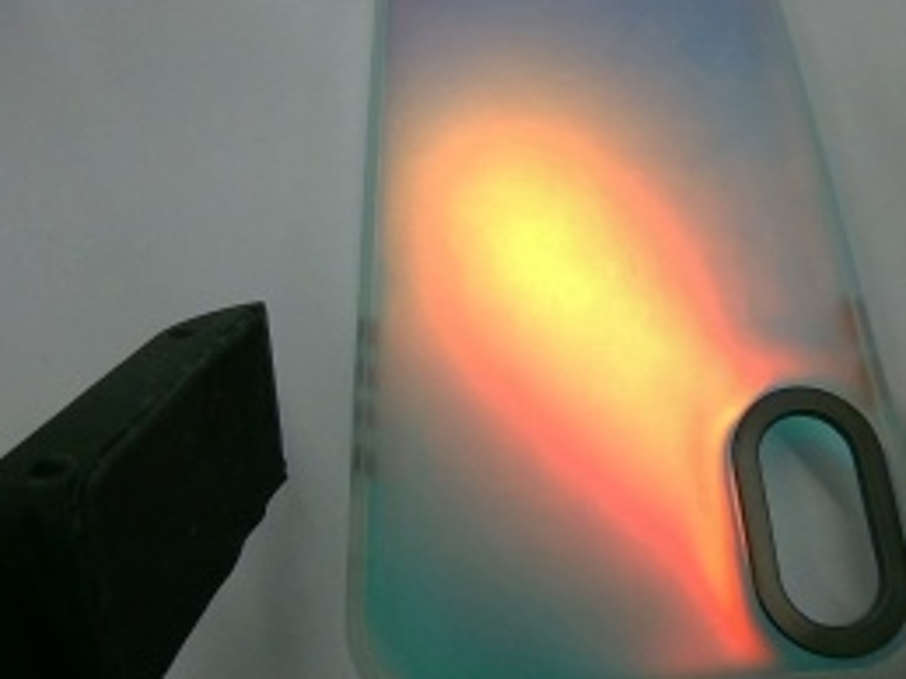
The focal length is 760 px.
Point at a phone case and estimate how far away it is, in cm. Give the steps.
Location: (613, 330)
Opposite edges: (365, 288), (851, 288)
Size in pixels = 851 - 365 = 486 px
Physical size ≈ 7.9 cm
Distance = focal length × physical size / size in pixels = 760 × 7.9 / 486 = 12.4 cm
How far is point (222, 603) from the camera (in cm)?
10.8
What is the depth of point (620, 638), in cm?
10.1
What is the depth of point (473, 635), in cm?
10.3
